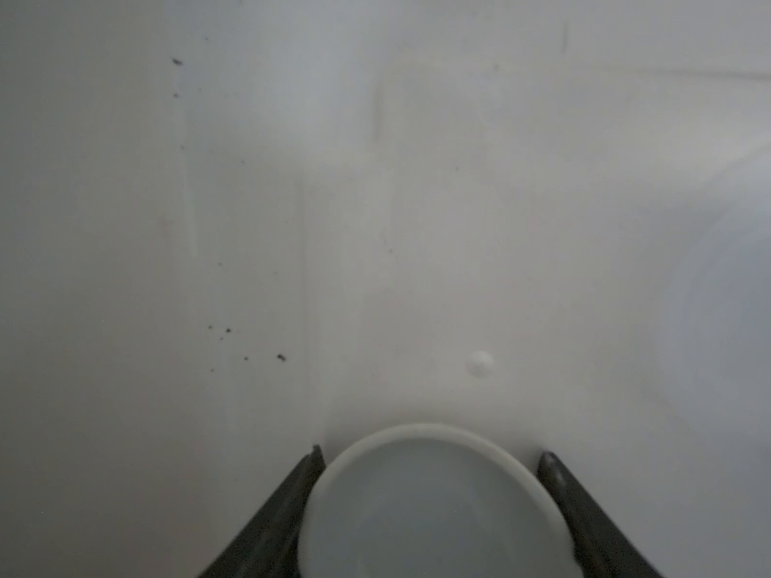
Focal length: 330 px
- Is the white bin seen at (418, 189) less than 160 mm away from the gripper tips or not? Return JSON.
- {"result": true}
